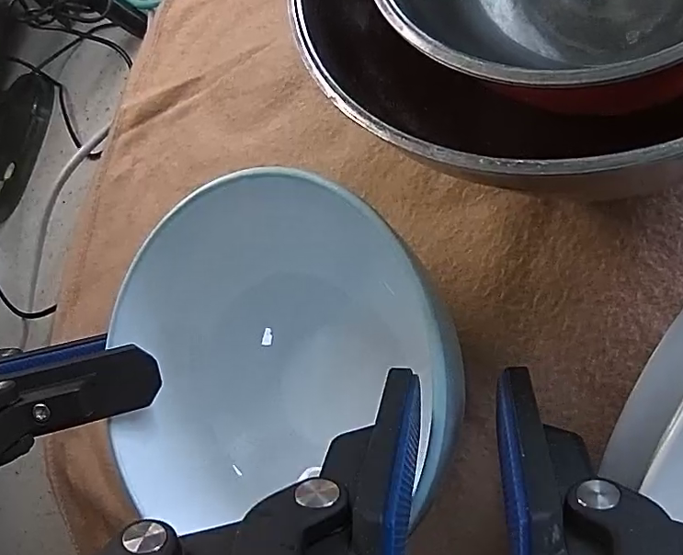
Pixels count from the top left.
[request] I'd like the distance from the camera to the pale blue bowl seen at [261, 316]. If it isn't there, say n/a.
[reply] Approximately 17.0 cm
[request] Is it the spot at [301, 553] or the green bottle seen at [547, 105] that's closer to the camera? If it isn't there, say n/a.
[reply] n/a
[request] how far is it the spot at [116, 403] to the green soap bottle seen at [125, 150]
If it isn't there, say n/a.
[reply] n/a
